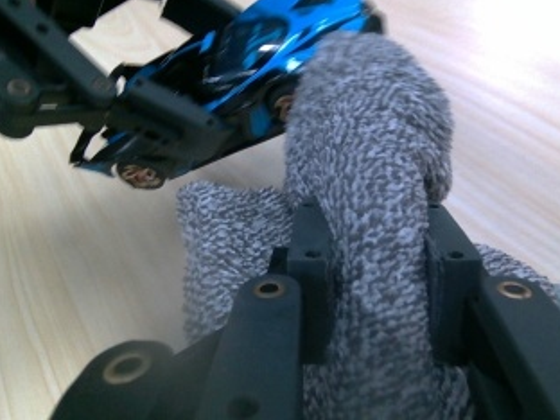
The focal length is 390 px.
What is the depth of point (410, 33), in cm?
28.7
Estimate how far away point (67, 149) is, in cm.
30.0
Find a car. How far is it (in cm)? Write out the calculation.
Position in the image: (232, 72)
Opposite edges: (199, 36), (253, 144)
Apparent size = sqrt((253 - 199)**2 + (144 - 36)**2) = 121 px
Physical size ~ 5.0 cm
Depth = focal length * physical size / apparent size = 390 * 5.0 / 121 = 16.1 cm
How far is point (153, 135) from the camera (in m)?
0.146
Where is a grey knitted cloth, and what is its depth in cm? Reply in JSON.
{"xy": [368, 130], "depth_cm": 8.9}
